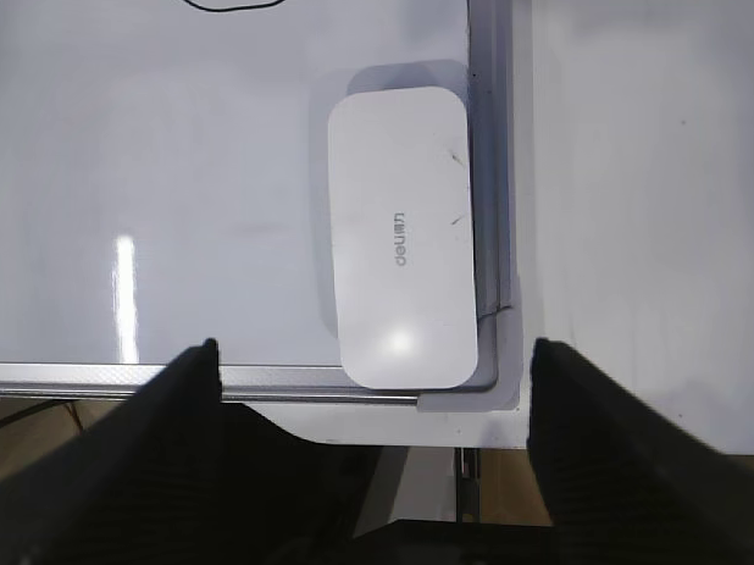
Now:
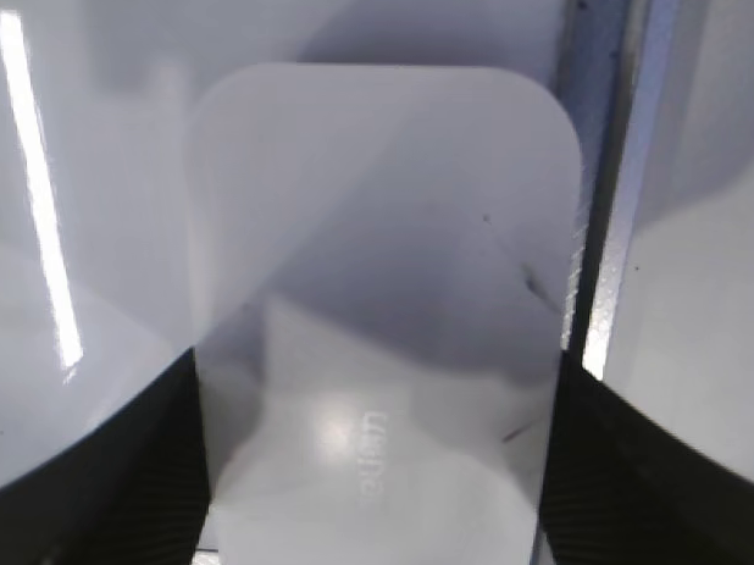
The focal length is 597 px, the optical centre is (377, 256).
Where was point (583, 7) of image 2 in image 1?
[474, 75]
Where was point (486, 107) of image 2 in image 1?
[432, 97]
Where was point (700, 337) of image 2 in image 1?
[562, 224]
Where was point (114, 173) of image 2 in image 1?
[295, 156]
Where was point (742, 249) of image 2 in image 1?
[569, 177]
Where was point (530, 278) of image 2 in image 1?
[453, 155]
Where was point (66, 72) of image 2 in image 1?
[282, 116]
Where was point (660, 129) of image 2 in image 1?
[520, 125]
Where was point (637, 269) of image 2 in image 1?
[524, 191]
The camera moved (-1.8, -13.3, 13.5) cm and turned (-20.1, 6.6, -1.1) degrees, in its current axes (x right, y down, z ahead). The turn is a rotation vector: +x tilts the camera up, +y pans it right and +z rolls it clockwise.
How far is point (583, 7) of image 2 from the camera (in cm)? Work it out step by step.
Match in image 1: (474, 75)
Lens distortion: small
Without the rotation = (474, 75) rotated by (20.1, -6.6, 1.1) degrees = (422, -187)
Disparity in y = -187 − 7 = -194 px
Pixels from centre = -187 − 256 = -443 px
Depth = (focal length × move down − pixels from centre × move ahead) ÷ disparity = (597 × (-13.3) − (-443) × 13.5) ÷ (-194) = (-7940.1 − (-5980.5)) ÷ (-194) = -1959.6 ÷ (-194) = 10.1 cm
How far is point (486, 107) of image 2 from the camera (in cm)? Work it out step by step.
Match in image 1: (432, 97)
Lens distortion: small
Without the rotation = (432, 97) rotated by (20.1, -6.6, 1.1) degrees = (372, -160)
Disparity in y = -160 − 107 = -267 px
Pixels from centre = -160 − 256 = -416 px
Depth = (focal length × move down − pixels from centre × move ahead) ÷ disparity = (597 × (-13.3) − (-416) × 13.5) ÷ (-267) = (-7940.1 − (-5616)) ÷ (-267) = -2324.1 ÷ (-267) = 8.7 cm
